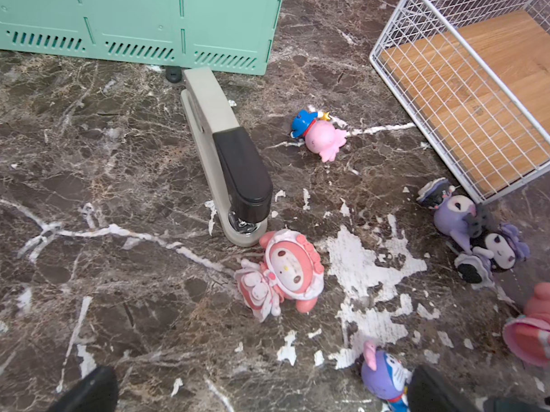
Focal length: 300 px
By my estimate, point (287, 267) is 208 millimeters from the camera.
The camera is separated from point (94, 378) by 80 millimeters.
Checking point (177, 215) against point (190, 361), the farther from the camera turns out to be point (177, 215).
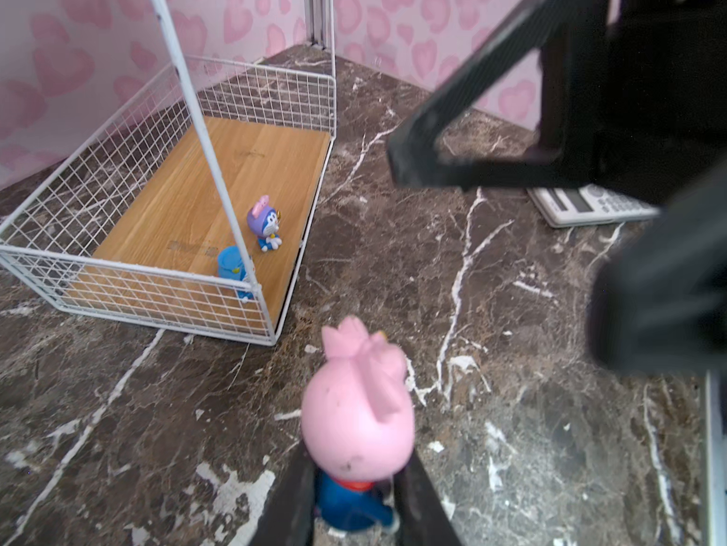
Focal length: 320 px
By my estimate, point (473, 80) is 91 millimeters from the camera.
The camera is separated from point (249, 71) by 554 millimeters.
Checking point (642, 36) against point (578, 346), the farther from the camera turns out to be point (578, 346).
